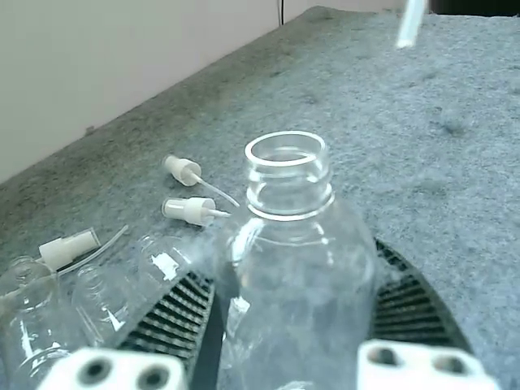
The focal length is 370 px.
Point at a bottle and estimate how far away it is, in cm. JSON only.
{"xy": [296, 263], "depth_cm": 10.7}
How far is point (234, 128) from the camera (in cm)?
40.9
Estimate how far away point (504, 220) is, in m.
0.246
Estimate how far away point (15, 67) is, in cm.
39.0
